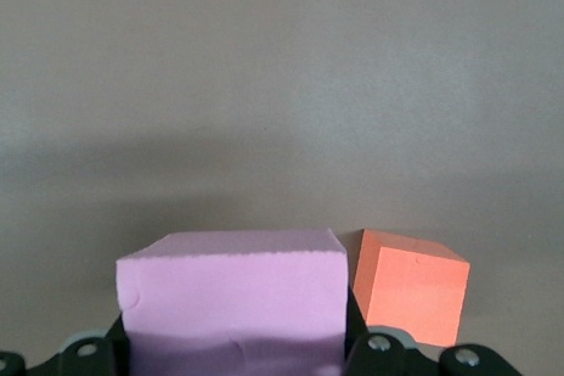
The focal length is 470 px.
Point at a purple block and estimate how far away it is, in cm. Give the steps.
Pixel: (235, 314)
Opposite edges: (124, 322), (344, 322)
Apparent size = 344 − 124 = 220 px
Real size ≈ 5.8 cm
Depth = focal length × real size / apparent size = 470 × 5.8 / 220 = 12.4 cm
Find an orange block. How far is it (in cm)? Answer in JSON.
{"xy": [411, 280], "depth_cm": 31.2}
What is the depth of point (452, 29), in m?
0.374
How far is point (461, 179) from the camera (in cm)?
37.2
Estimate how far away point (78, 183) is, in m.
0.369
